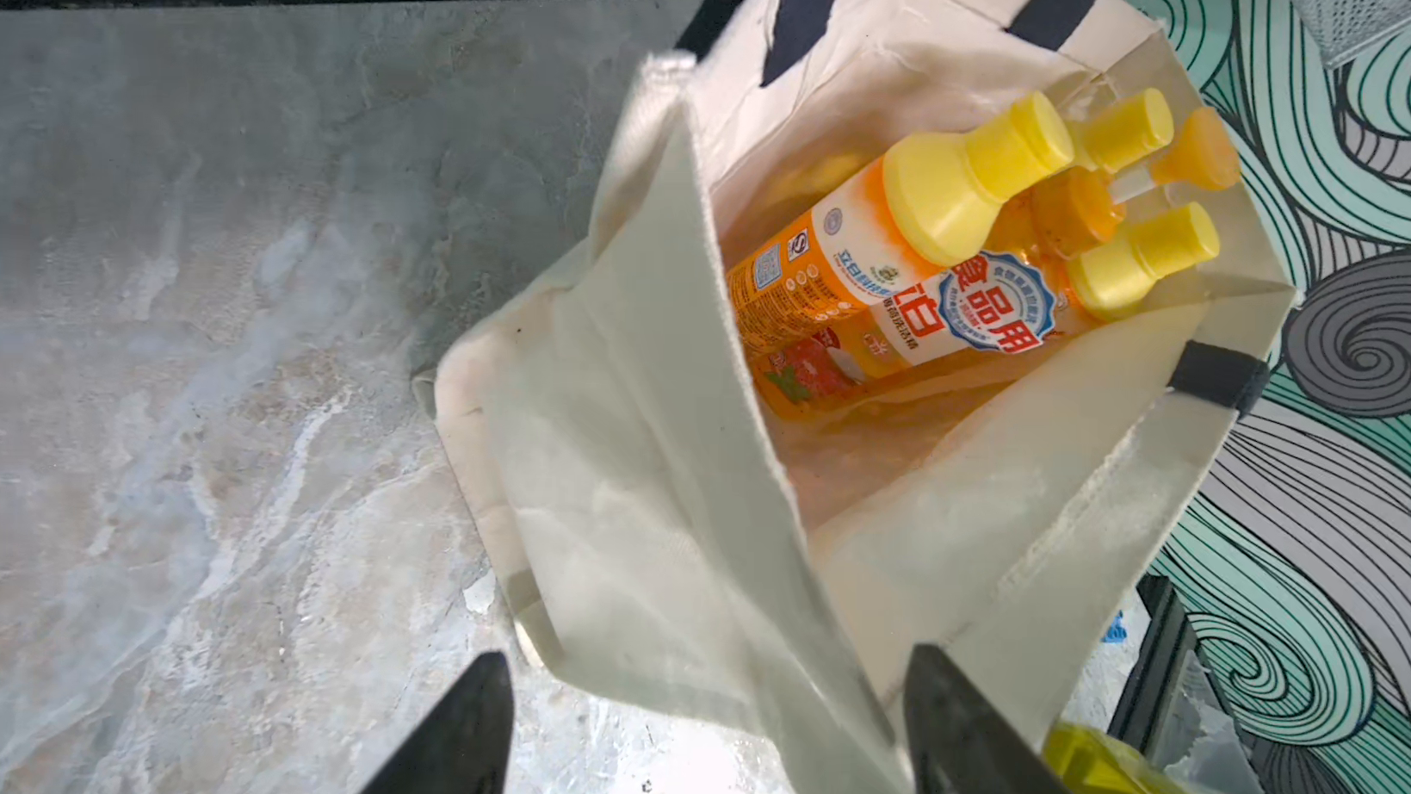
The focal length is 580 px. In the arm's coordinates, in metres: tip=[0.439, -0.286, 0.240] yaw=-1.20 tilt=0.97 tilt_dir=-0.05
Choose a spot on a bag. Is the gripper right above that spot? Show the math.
Bag: at (687, 601)
Going straight down, the gripper lands at: (464, 615)
Error right in the image ≈ 0.031 m
Error up in the image ≈ 0.007 m
Image right, in the arm's axes = (cos(yaw), sin(yaw)) = (cos(-1.20), sin(-1.20)) = (0.362, -0.932)
Image up, in the arm's axes = (-sin(yaw), cos(yaw)) = (0.932, 0.362)
Move = error right × image right + error up × image up = 0.031 × (0.362, -0.932) + 0.007 × (0.932, 0.362) = (0.018, -0.026) m
New position = tip + move = (0.439, -0.286) + (0.018, -0.026) = (0.457, -0.312) m
Distance to move = √(0.018² + (-0.026)²) = 0.032 m
Lined up (within 0.02 m)? 0.032 ≥ 0.02, so no
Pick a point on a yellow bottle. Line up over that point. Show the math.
Yellow bottle: at (905, 221)
Going straight down, the gripper lands at: (464, 615)
Error right in the image ≈ 0.116 m
Error up in the image ≈ 0.138 m
Image right, in the arm's axes = (cos(yaw), sin(yaw)) = (cos(-1.20), sin(-1.20)) = (0.362, -0.932)
Image up, in the arm's axes = (-sin(yaw), cos(yaw)) = (0.932, 0.362)
Move = error right × image right + error up × image up = 0.116 × (0.362, -0.932) + 0.138 × (0.932, 0.362) = (0.171, -0.058) m
New position = tip + move = (0.439, -0.286) + (0.171, -0.058) = (0.610, -0.344) m
Distance to move = √(0.171² + (-0.058)²) = 0.181 m
Lined up before the move (within 0.02 m)? 0.181 ≥ 0.02, so no
